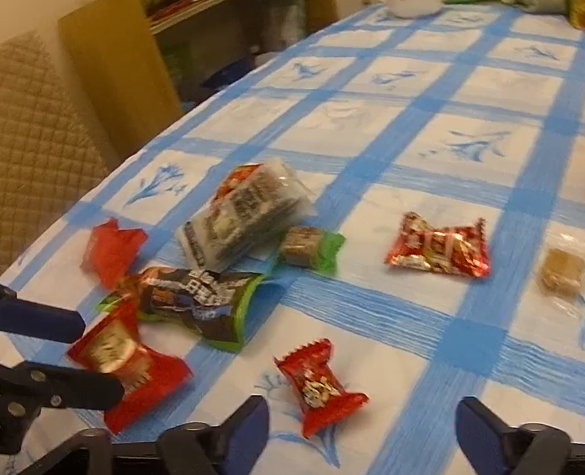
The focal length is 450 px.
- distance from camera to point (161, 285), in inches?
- 9.8 in
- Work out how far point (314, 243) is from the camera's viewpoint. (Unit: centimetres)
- 25.3 cm
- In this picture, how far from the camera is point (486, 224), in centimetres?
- 24.8 cm
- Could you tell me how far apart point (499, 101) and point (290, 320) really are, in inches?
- 10.4 in
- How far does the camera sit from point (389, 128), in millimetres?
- 359 mm
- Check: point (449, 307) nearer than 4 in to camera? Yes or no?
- No
